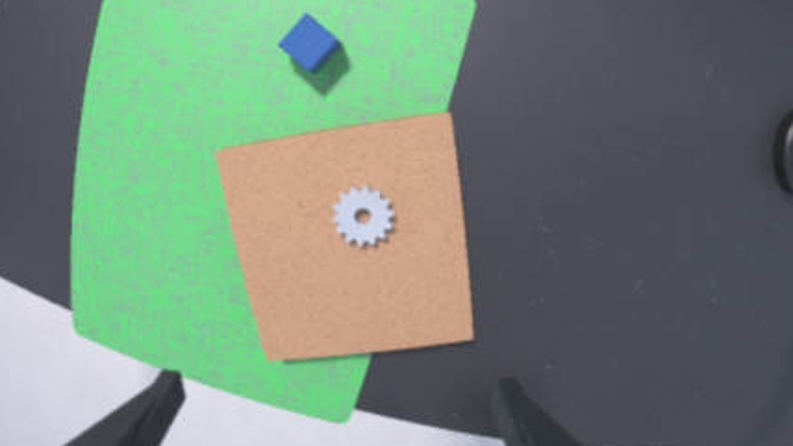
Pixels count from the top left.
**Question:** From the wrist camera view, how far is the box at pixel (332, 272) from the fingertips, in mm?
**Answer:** 219 mm

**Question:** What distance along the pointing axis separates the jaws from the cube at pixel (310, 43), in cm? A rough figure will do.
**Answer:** 22 cm

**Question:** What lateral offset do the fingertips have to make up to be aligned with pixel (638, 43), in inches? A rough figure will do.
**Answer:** right by 9 in

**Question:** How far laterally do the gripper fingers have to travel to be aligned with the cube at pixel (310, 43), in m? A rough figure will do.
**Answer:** left by 0.03 m

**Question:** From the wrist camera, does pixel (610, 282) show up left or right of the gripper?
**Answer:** right

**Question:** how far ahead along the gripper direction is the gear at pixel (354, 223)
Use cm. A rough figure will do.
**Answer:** 20 cm

